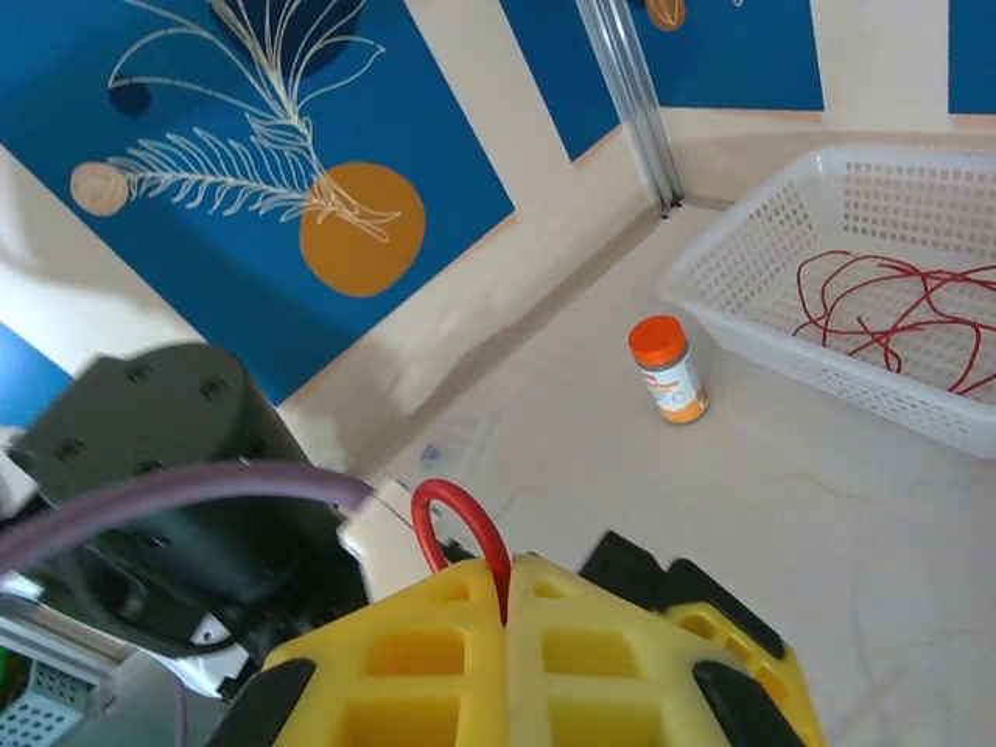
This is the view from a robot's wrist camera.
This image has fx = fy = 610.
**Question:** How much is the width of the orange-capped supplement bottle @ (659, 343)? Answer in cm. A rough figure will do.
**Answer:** 5 centimetres

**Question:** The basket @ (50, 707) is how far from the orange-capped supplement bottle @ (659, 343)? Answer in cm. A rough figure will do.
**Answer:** 80 centimetres

